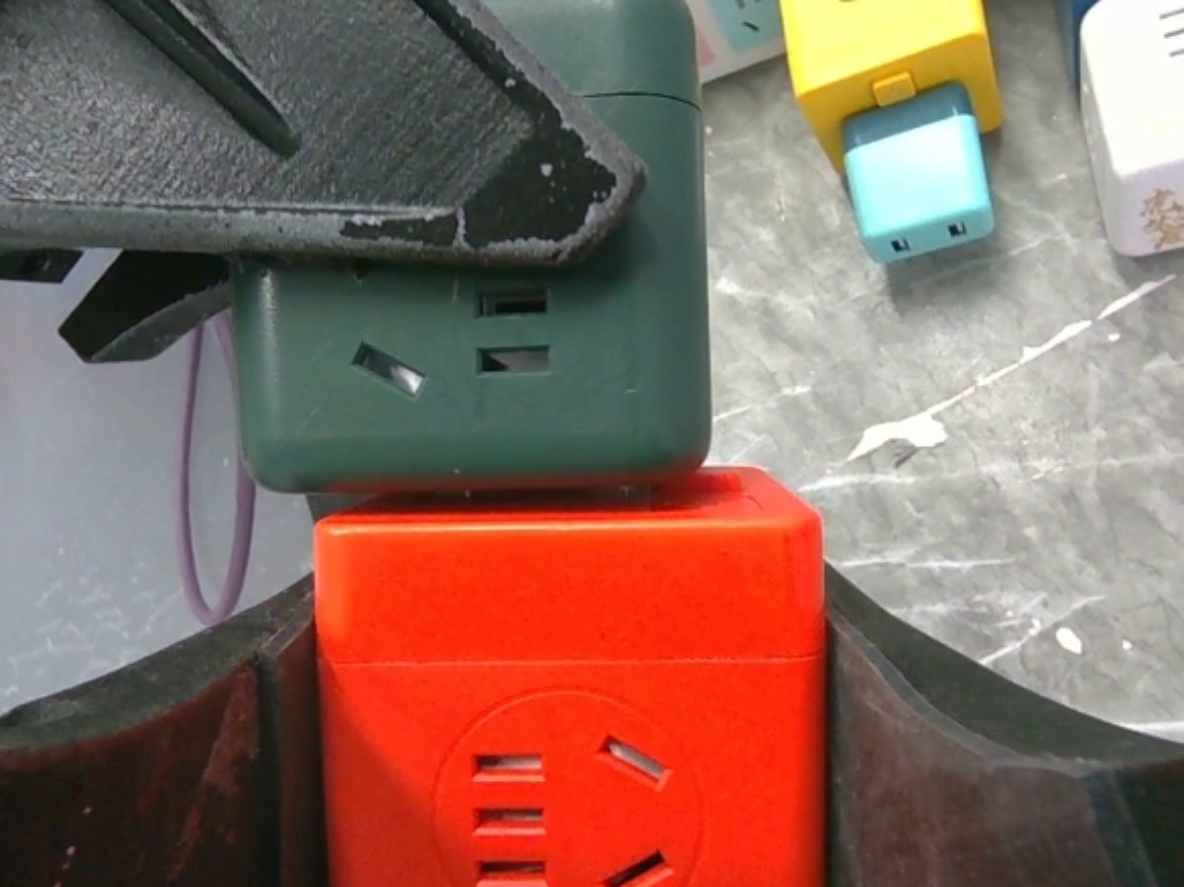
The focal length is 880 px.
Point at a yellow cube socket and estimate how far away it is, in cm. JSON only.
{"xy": [878, 19], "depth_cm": 27.1}
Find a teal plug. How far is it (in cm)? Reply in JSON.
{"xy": [914, 147], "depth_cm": 27.7}
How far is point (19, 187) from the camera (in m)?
0.093
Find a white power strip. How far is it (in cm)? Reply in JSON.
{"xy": [742, 19], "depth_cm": 33.1}
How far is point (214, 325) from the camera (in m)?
0.474
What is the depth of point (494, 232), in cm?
8.6
